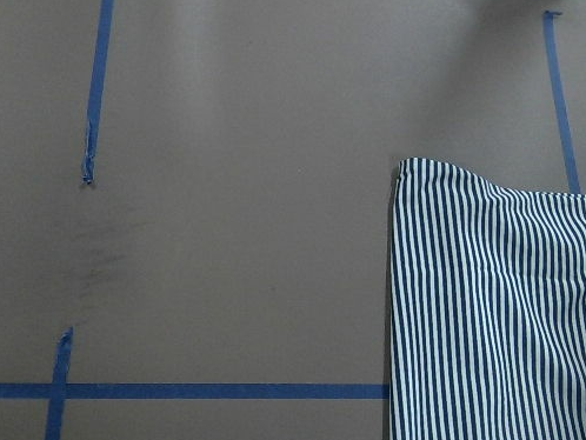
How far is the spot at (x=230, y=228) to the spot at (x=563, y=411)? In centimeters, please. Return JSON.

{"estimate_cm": 28.1}

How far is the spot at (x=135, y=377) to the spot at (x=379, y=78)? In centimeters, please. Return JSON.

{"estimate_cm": 31.1}

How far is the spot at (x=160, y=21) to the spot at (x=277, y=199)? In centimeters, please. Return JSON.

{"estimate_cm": 18.5}

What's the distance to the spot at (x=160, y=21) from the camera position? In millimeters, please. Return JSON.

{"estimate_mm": 467}

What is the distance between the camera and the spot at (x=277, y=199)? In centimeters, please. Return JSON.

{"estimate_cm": 42.7}

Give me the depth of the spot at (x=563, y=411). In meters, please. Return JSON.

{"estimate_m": 0.398}

